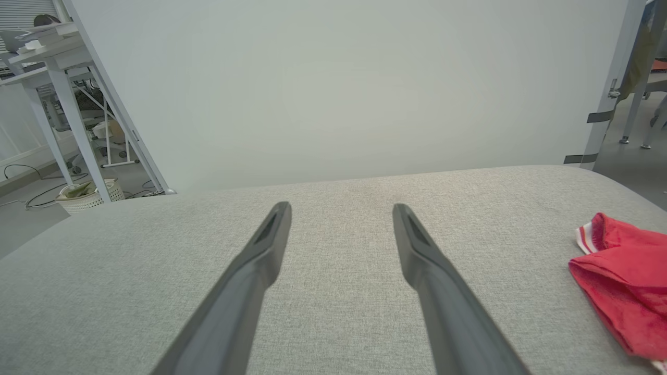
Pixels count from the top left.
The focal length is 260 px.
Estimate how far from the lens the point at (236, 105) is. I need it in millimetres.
Around 657 millimetres.
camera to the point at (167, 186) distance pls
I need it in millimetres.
Around 871 millimetres.
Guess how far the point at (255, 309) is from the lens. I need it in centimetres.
Around 7.4 centimetres.
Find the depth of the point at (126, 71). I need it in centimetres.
Around 66.9 centimetres.
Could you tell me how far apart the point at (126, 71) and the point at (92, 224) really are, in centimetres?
Around 44.3 centimetres.
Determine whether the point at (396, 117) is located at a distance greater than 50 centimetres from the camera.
Yep.
